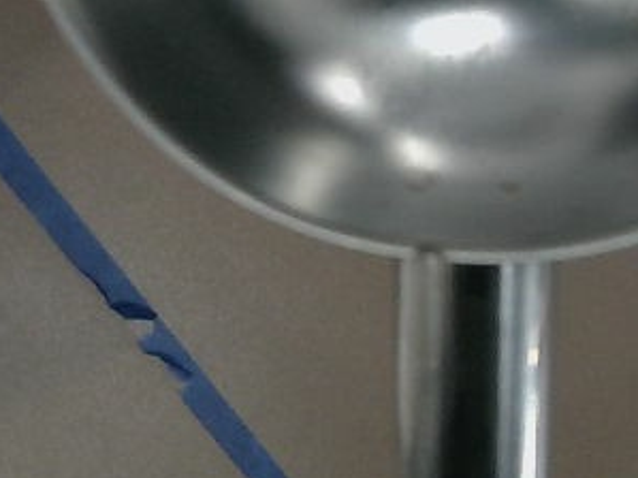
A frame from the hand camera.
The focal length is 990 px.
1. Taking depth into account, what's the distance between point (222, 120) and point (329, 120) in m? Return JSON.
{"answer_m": 0.013}
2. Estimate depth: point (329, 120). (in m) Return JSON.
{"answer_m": 0.118}
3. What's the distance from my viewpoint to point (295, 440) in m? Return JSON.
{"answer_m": 0.289}
